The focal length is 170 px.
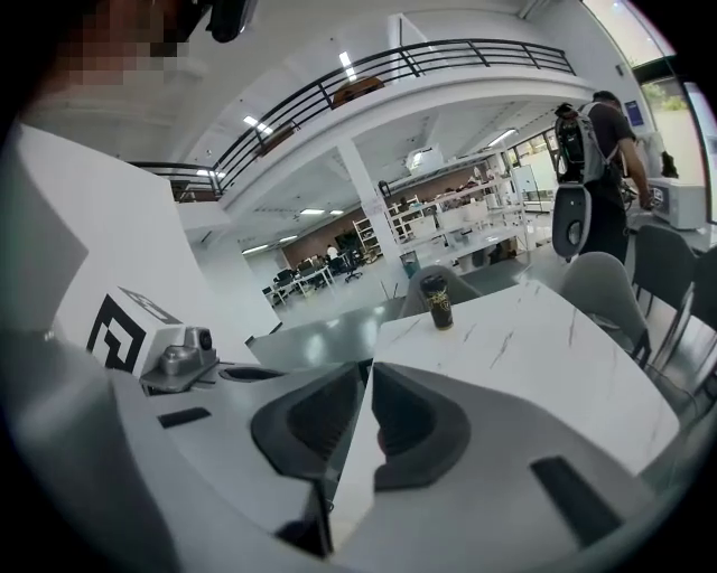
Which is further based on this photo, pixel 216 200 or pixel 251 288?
pixel 251 288

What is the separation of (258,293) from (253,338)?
3.796 ft

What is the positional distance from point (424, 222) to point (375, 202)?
0.711 metres

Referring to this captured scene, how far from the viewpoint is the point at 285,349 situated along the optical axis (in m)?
2.540

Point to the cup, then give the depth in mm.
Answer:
[437,302], 496 mm

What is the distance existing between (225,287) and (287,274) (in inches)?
80.65

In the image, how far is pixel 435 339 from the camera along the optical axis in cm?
51.6

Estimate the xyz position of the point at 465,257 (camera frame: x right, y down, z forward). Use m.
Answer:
(1.643, -0.404, 2.480)

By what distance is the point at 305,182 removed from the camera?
3.042 m

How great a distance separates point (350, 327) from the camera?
8.076 ft

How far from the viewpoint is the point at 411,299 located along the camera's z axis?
995 millimetres

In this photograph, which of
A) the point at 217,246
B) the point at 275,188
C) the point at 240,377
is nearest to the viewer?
the point at 240,377

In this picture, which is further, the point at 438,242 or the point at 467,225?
the point at 438,242

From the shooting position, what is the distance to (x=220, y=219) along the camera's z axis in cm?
231.9

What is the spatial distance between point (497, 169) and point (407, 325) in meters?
2.937

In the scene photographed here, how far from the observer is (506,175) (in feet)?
5.612

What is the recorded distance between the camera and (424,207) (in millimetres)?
2030

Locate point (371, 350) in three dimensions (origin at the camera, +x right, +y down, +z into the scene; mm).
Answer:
(85, 751, 1787)
